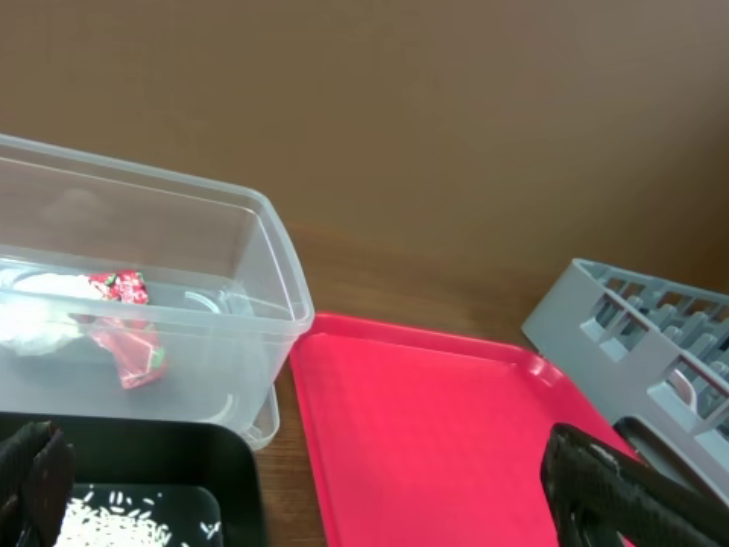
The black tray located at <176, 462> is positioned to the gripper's left.
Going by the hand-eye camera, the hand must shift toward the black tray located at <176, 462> down.
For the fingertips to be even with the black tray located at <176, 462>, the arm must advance 123 mm.
